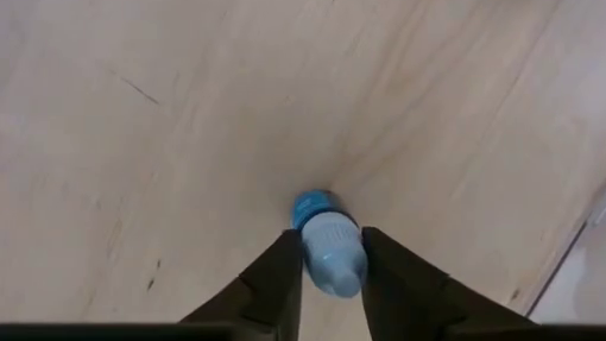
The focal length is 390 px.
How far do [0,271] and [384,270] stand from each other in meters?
0.120

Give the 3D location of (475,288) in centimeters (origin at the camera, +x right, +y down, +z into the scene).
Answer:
(6.4, 4.4, 14.2)

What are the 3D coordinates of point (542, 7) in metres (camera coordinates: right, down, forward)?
(0.078, -0.053, 0.127)

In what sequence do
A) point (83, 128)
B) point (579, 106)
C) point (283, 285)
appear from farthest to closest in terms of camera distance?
point (579, 106), point (83, 128), point (283, 285)

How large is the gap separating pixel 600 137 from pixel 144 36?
15.7 centimetres

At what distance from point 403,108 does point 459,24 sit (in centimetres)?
3.2

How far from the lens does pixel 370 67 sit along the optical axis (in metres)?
0.123

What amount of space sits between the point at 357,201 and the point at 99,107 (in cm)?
8.6

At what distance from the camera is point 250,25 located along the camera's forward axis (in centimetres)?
11.6

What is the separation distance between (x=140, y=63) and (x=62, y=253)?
2.57 inches

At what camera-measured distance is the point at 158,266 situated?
12.5 cm

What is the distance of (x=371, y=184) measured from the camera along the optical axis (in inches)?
5.11

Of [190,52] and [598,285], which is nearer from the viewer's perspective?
[190,52]

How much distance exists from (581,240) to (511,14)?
0.086 meters

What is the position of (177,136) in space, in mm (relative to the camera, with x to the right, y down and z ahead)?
(-39, -11, 119)

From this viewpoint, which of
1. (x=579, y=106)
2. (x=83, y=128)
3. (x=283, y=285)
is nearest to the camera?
(x=283, y=285)

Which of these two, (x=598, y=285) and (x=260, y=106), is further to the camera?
(x=598, y=285)

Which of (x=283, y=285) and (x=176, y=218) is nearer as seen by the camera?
(x=283, y=285)

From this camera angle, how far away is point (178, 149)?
0.119 meters

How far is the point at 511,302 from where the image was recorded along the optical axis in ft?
0.477

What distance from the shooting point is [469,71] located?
0.128m

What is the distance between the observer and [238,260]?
0.421 feet

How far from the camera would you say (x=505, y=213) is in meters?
0.139
